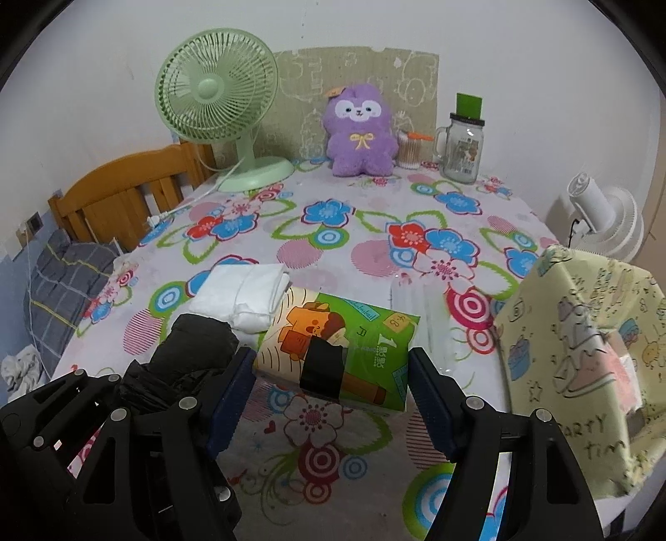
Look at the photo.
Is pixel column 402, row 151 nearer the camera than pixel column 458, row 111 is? no
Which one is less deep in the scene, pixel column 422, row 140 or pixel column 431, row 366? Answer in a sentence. Pixel column 431, row 366 is nearer.
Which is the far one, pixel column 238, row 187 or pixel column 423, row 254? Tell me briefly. Probably pixel column 238, row 187.
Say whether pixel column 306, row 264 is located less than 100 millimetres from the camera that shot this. no
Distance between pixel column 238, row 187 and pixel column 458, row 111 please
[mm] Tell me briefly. roughly 456 millimetres
